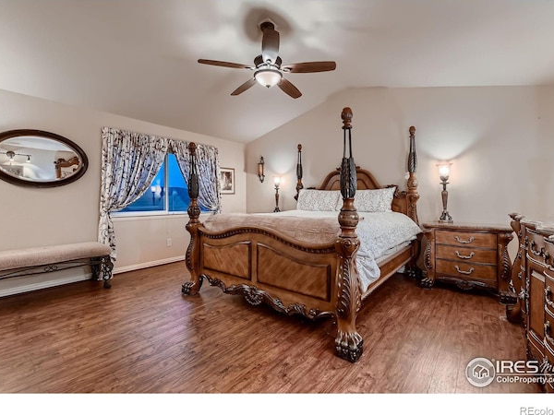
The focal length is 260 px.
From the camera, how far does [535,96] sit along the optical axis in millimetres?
3092

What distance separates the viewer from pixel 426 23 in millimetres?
2329

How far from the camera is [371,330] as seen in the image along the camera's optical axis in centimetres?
219

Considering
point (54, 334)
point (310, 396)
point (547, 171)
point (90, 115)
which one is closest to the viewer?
point (310, 396)

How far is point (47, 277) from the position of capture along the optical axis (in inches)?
134

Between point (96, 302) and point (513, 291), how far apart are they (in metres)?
4.34

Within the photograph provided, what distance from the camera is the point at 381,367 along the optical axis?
5.50 ft

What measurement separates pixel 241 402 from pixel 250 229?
1413 mm

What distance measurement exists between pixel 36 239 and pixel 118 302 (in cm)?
149

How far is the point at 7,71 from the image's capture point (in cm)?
286

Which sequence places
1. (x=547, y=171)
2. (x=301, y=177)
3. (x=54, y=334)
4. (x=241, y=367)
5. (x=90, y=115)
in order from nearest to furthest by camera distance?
(x=241, y=367) < (x=54, y=334) < (x=547, y=171) < (x=90, y=115) < (x=301, y=177)

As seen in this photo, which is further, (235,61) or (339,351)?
(235,61)

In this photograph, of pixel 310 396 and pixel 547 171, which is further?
pixel 547 171

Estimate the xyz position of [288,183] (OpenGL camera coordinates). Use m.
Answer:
(0.24, 0.50, -5.28)

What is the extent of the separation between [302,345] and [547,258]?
157 centimetres

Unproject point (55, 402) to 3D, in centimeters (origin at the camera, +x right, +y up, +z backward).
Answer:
(-119, -105, -143)

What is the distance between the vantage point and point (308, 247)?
2.09 m

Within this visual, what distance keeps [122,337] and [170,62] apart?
9.73ft

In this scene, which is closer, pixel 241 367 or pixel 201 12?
pixel 241 367

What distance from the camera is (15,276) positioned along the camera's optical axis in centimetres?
293

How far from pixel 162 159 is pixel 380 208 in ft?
11.8

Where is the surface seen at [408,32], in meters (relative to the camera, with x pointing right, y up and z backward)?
(1.29, 1.72, -2.50)

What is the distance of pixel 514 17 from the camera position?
81.8 inches
